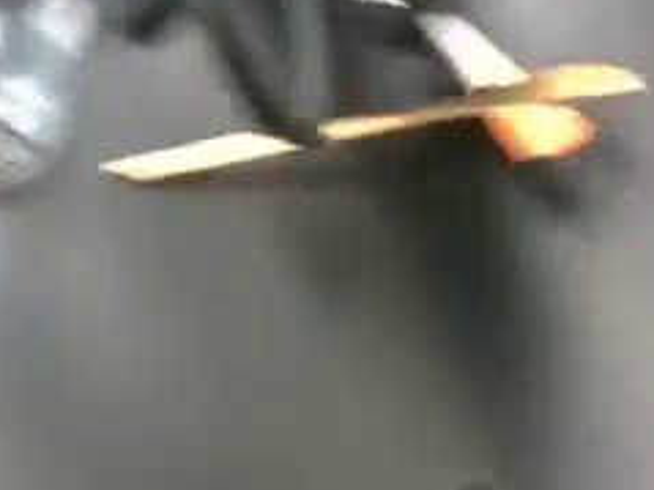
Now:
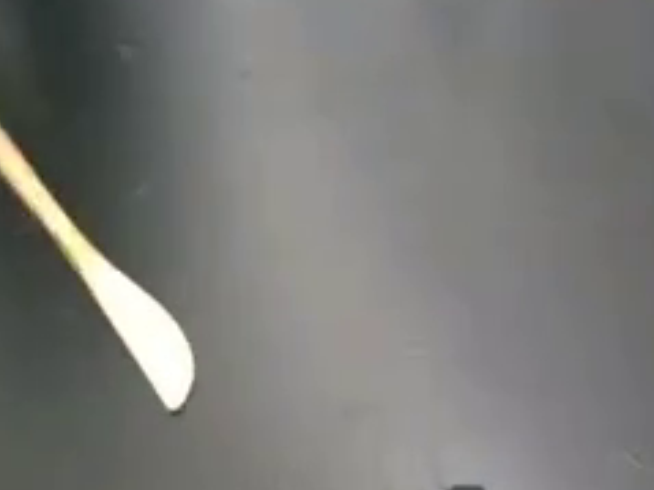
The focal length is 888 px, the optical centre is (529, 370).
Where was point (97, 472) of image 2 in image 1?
out of view
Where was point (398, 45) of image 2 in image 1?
[629, 149]
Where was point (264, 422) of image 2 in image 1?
out of view
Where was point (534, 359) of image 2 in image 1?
out of view
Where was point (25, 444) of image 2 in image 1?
out of view
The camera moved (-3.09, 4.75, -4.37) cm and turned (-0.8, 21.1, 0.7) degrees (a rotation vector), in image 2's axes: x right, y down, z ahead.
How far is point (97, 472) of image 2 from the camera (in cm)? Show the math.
In image 1: out of view, so can't triangulate
Estimated depth ≈ 25.9 cm
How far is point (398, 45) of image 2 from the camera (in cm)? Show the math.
In image 1: (629, 149)
Lens distortion: small
Corrected for the turn = (629, 149) rotated by (0.8, -21.1, -0.7) degrees = (293, 130)
Parallax in x = 293 − 398 = -105 px
Pixels from centre = 293 − 529 = -236 px
Depth = (focal length × move right − pixels from centre × move ahead) ÷ parallax = (888 × (-3.09) − (-236) × (-4.37)) ÷ (-105) = (-2743.92 − 1031.32) ÷ (-105) = -3775.24 ÷ (-105) = 36.0 cm
